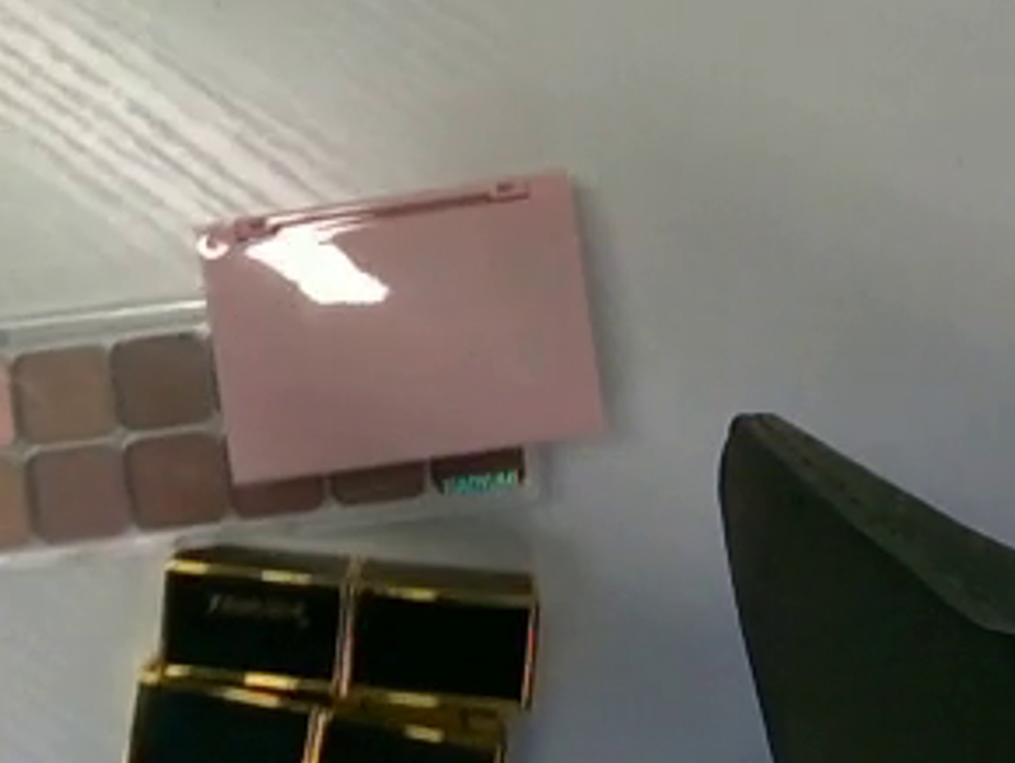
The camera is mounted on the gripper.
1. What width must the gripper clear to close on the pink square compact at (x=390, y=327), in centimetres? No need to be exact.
5
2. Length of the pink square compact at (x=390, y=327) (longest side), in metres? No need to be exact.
0.07
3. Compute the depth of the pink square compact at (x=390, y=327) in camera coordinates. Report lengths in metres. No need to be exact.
0.27
